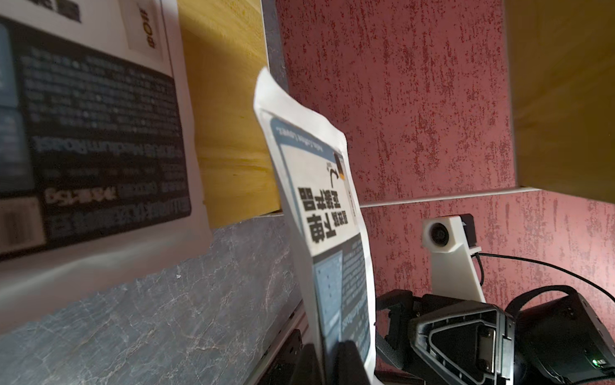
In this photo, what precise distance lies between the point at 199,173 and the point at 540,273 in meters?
0.727

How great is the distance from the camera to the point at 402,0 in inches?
22.88

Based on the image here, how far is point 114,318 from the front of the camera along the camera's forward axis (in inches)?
10.11

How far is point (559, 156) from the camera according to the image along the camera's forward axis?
112 millimetres

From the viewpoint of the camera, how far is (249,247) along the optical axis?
0.451 meters

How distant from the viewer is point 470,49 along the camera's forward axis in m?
0.549

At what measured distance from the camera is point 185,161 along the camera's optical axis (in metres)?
0.130

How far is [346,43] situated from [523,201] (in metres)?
0.505

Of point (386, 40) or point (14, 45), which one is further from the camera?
point (386, 40)

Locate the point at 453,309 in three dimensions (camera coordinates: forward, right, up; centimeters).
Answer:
(20.1, 11.1, -8.2)

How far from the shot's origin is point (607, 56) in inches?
3.14

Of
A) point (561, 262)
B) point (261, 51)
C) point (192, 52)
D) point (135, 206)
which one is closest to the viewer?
point (135, 206)

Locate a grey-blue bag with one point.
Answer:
(323, 190)

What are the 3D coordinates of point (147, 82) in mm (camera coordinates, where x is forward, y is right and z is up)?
(114, -61, 40)

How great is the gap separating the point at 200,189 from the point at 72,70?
62mm

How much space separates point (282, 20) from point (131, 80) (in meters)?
0.671

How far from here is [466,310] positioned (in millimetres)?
198

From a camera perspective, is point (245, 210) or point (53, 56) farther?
point (245, 210)
